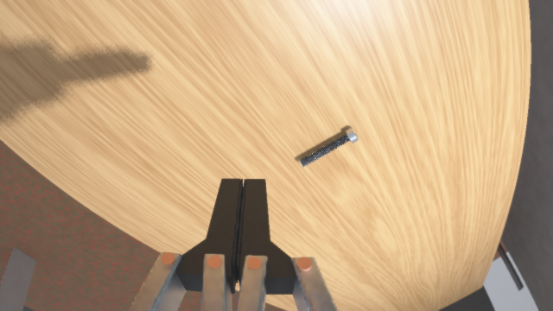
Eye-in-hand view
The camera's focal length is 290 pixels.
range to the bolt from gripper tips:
7 inches
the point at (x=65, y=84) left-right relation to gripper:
left
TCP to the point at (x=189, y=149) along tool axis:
6 inches
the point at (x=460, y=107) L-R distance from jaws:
9 inches to the right
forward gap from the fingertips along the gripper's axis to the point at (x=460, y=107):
7 inches
